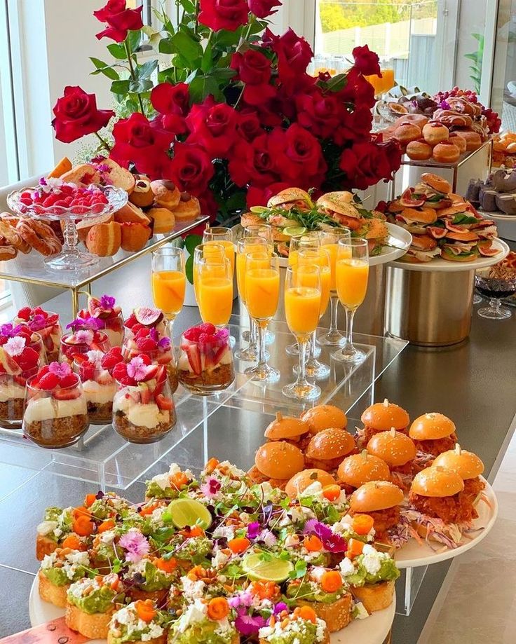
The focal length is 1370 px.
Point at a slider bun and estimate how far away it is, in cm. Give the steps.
Location: (437, 482)
Edges: (412, 483), (463, 482)
Span in the image = sqrt((463 - 412)**2 + (483 - 482)**2) = 51 px
True span ~ 6.2 cm
Depth = focal length * true span / span in the image = 1370 * 6.2 / 51 = 166.5 cm
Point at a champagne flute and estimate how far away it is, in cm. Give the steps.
Location: (303, 321)
Edges: (301, 399), (303, 265)
Span in the image = sqrt((303 - 301)**2 + (399 - 265)**2) = 134 px
True span ~ 18.8 cm
Depth = focal length * true span / span in the image = 1370 * 18.8 / 134 = 192.2 cm
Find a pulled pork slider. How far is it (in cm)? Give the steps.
Location: (378, 505)
Edges: (367, 483), (388, 542)
Span in the image = sqrt((388 - 367)**2 + (542 - 483)**2) = 63 px
True span ~ 7.3 cm
Depth = focal length * true span / span in the image = 1370 * 7.3 / 63 = 158.7 cm
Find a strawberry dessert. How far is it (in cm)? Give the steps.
Location: (55, 407)
Edges: (54, 447), (57, 362)
Span in the image = sqrt((57 - 54)**2 + (447 - 362)**2) = 85 px
True span ~ 10.0 cm
Depth = focal length * true span / span in the image = 1370 * 10.0 / 85 = 161.2 cm
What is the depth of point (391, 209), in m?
2.521
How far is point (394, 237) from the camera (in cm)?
237.1
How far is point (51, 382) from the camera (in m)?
1.608
